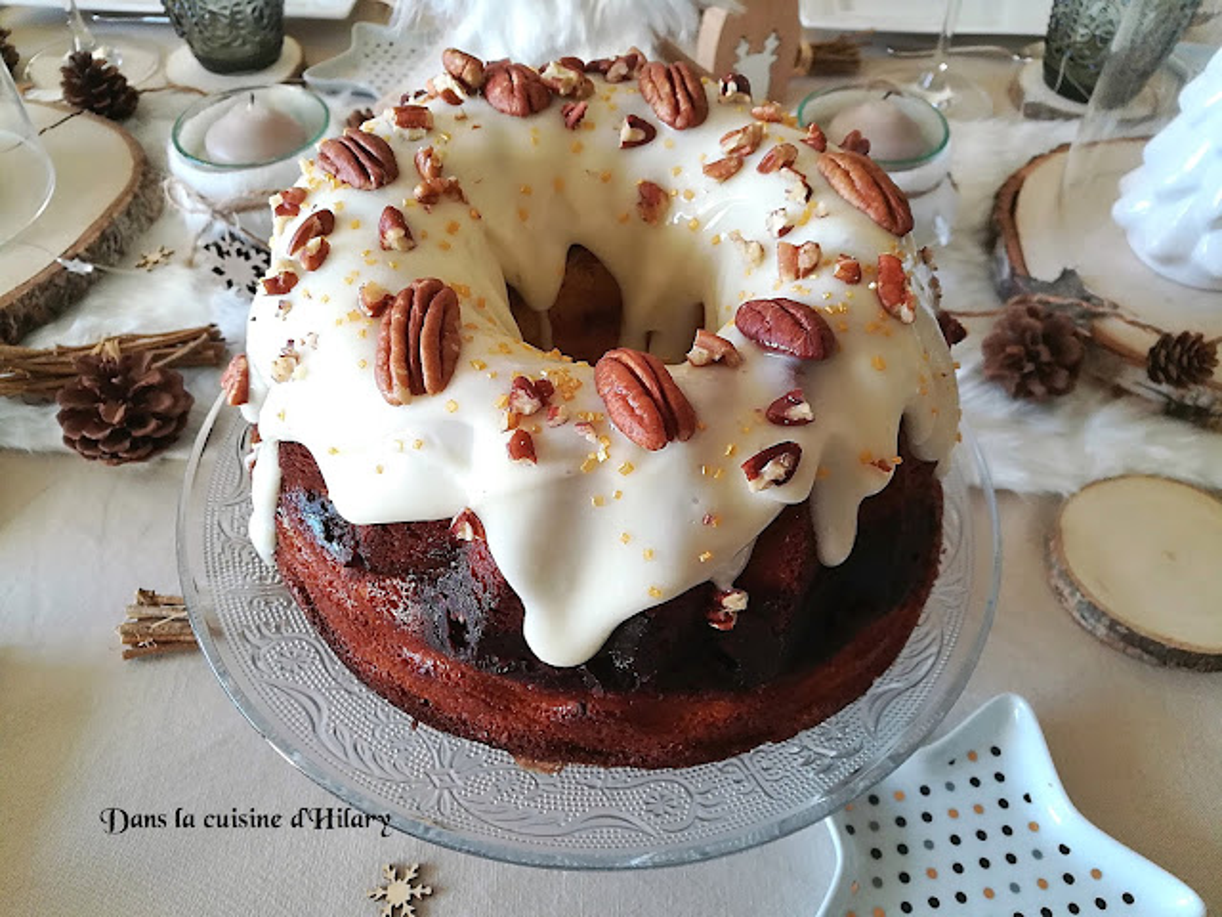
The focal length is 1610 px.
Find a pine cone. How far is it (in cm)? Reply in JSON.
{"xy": [123, 407], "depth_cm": 66.3}
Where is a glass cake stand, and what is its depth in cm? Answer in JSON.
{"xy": [573, 795], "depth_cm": 53.3}
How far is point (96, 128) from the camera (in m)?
0.80
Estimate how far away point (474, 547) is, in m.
0.49
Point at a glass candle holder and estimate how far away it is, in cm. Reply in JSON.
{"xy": [896, 146], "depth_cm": 71.8}
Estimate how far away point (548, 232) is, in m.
0.57
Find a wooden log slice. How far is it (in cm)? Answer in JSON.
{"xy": [1100, 272], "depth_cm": 72.4}
